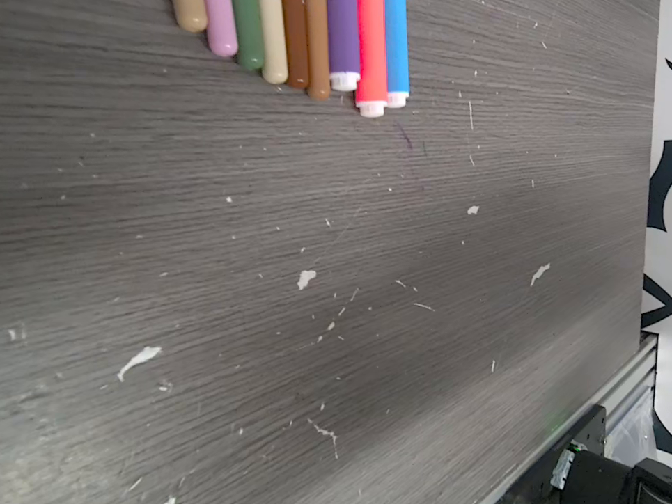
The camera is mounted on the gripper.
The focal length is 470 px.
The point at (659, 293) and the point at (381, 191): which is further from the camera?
The point at (659, 293).
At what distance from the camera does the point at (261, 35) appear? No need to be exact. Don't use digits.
Eight inches.
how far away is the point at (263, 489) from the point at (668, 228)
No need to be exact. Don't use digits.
Twenty-four inches.
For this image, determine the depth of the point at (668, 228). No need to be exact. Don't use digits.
Twenty-three inches.
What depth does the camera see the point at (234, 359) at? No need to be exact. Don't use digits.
Eight inches.
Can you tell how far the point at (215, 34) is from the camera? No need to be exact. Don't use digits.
Seven inches.
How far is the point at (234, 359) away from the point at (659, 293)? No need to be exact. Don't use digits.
Twenty-five inches.
